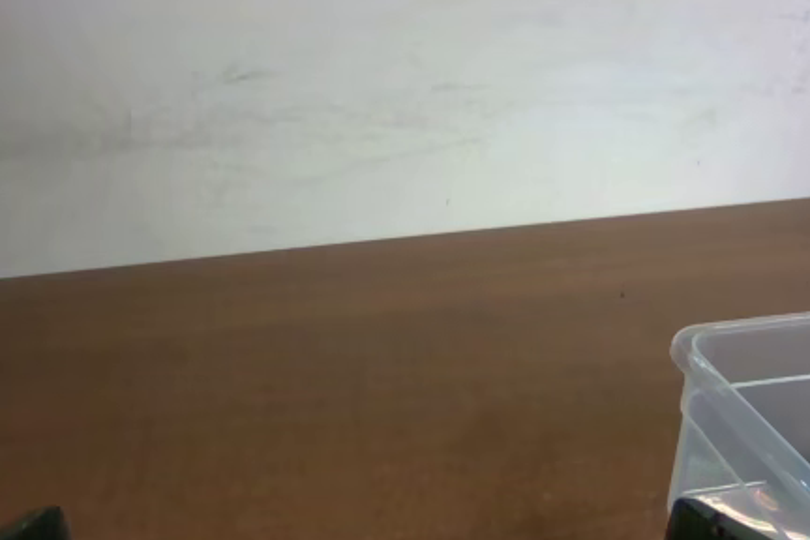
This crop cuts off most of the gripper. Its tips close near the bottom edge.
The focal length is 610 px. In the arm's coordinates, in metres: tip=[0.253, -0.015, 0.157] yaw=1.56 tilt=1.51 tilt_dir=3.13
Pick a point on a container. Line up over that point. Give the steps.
Container: pixel (807, 383)
Spot straight below the gripper: below the image
Offset right in the image ≈ 0.197 m
Offset up in the image ≈ 0.165 m
Image right, in the arm's axes = (cos(yaw), sin(yaw)) = (cos(1.56), sin(1.56)) = (0.011, 1.000)
Image up, in the arm's axes = (-sin(yaw), cos(yaw)) = (-1.000, 0.011)
Move = offset right * image right + offset up * image up = 0.197 * (0.011, 1.000) + 0.165 * (-1.000, 0.011) = (-0.163, 0.199) m
Target = tip + move = (0.253, -0.015) + (-0.163, 0.199) = (0.090, 0.184) m
Distance to move = sqrt((-0.163)^2 + 0.199^2) = 0.257 m
Lined up to begin with (within 0.02 m)? 0.257 >= 0.02, so no
